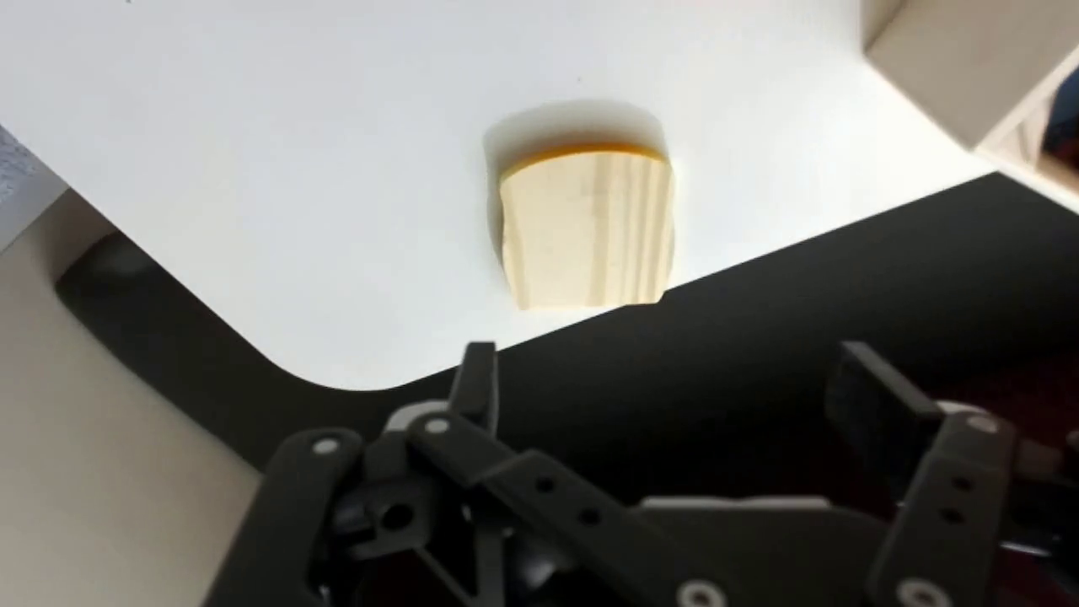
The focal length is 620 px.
The true width of the pale wooden slab at (586, 199) is 0.063 m.
